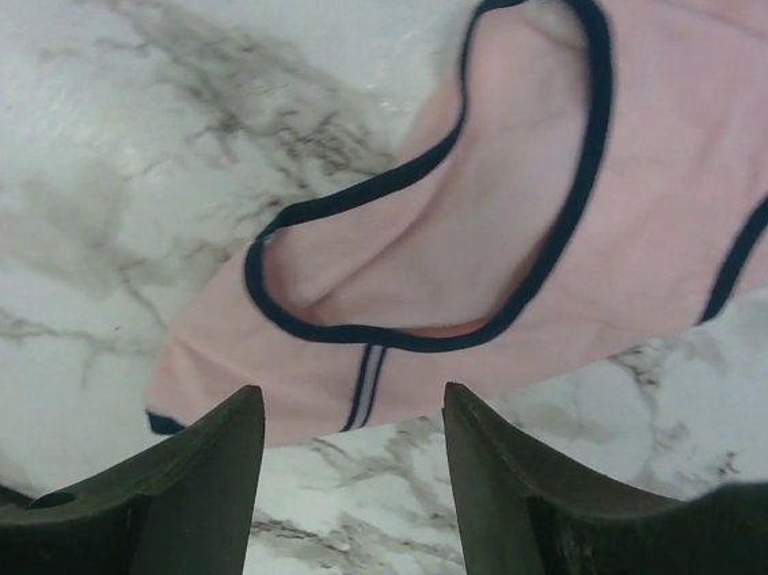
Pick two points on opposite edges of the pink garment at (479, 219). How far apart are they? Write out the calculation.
Real span ≈ 12.6 cm
Edges: (443, 84), (524, 385)
Span in pixels = √((524 − 443)² + (385 − 84)²) = 312 px
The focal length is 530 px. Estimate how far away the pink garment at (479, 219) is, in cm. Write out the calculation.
Distance = focal length × real span ÷ span in pixels = 530 × 12.6 ÷ 312 = 21.4 cm
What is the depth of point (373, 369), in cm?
21.6
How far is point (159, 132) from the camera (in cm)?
18.0
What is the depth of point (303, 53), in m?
0.17
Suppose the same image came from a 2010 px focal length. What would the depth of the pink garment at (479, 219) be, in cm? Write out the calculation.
Distance = focal length × real span ÷ span in pixels = 2010 × 12.6 ÷ 312 = 81.2 cm
